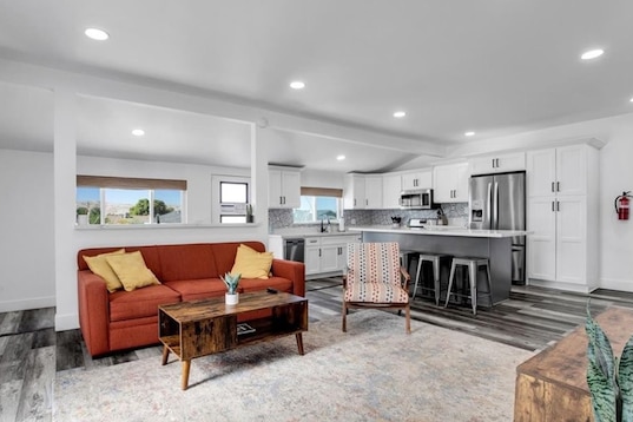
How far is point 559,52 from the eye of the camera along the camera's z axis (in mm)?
3297

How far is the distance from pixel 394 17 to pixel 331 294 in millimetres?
3766

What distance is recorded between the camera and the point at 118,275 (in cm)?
311

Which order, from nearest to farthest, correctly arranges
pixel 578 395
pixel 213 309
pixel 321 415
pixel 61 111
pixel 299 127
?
1. pixel 578 395
2. pixel 321 415
3. pixel 213 309
4. pixel 61 111
5. pixel 299 127

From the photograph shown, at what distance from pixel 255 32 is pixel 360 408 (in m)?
2.76

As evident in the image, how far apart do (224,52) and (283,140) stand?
111 inches

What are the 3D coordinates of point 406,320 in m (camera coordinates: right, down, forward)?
(0.88, 1.09, 3.57)

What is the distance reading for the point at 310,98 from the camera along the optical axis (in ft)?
14.3

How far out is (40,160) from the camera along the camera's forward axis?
443 cm

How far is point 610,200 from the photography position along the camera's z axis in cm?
550

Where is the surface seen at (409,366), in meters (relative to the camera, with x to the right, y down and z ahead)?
(0.70, 1.17, 2.69)

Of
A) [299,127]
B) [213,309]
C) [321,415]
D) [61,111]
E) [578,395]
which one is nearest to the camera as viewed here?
[578,395]

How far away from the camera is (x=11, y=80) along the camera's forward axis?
306 centimetres

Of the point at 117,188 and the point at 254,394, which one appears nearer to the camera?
the point at 254,394

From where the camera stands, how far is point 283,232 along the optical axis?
705cm

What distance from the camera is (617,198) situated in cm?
541

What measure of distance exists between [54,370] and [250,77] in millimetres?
3072

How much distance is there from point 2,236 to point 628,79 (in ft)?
24.0

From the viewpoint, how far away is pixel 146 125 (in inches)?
182

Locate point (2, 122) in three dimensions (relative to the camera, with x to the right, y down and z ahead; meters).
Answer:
(-3.33, -0.94, 3.64)

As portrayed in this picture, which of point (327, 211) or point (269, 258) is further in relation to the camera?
point (327, 211)

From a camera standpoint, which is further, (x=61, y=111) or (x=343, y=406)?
(x=61, y=111)

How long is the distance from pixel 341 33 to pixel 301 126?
2.26 meters
